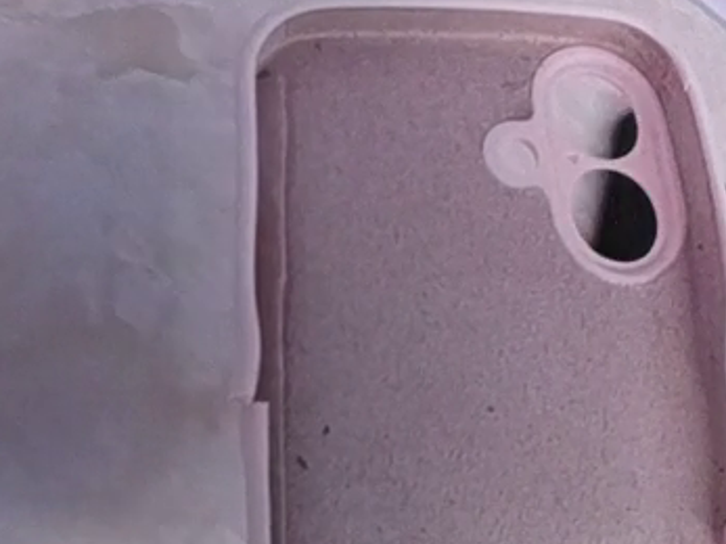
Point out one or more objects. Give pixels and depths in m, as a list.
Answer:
- pink case (501,423): 0.104 m

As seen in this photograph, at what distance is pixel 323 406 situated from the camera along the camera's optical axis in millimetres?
98

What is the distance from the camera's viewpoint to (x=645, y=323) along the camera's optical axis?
0.11 meters

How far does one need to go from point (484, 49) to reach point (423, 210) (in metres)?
0.03

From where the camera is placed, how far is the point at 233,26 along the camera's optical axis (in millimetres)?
223

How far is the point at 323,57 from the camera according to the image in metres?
0.11

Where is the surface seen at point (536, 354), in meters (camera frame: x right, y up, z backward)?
(0.026, -0.012, -0.107)

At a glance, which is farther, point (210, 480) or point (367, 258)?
point (210, 480)

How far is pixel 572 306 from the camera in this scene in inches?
4.34

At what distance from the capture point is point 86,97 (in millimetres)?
191

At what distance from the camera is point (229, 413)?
184 millimetres

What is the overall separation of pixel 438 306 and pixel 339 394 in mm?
19

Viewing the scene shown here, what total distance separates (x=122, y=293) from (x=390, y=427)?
0.342ft

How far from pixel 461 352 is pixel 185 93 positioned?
137mm

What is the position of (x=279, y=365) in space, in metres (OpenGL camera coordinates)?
(-0.011, -0.012, -0.098)

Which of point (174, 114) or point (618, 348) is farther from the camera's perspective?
point (174, 114)

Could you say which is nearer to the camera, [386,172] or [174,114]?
[386,172]

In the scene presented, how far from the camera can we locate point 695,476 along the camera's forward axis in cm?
10.9
